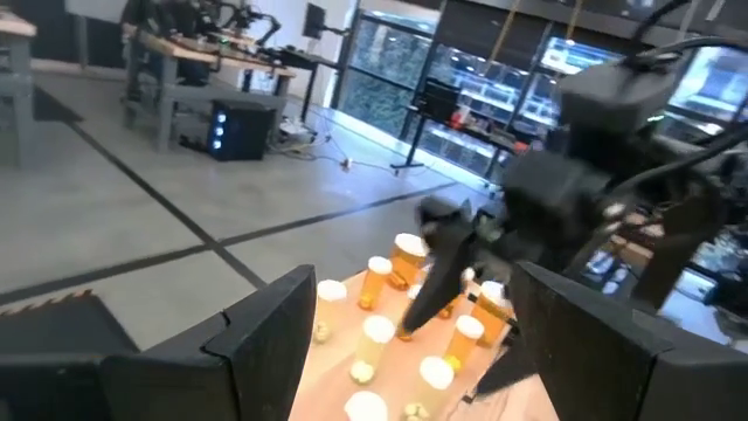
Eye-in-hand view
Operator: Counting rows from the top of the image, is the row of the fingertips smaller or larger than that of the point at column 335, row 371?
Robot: The row number is smaller for the fingertips.
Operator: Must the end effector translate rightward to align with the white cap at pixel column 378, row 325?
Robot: No
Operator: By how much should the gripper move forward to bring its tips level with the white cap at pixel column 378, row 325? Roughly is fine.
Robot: Estimated 18 cm.
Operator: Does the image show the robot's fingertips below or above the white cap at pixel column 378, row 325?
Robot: In the image, the robot's fingertips are above the white cap at pixel column 378, row 325.
